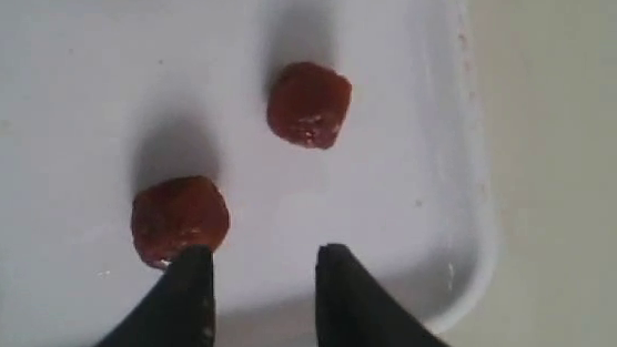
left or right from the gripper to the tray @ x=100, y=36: left
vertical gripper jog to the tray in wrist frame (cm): up: 4.3
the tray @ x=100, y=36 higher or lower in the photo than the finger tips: higher
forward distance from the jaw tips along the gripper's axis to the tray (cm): 6.5
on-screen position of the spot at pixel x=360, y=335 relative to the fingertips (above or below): below
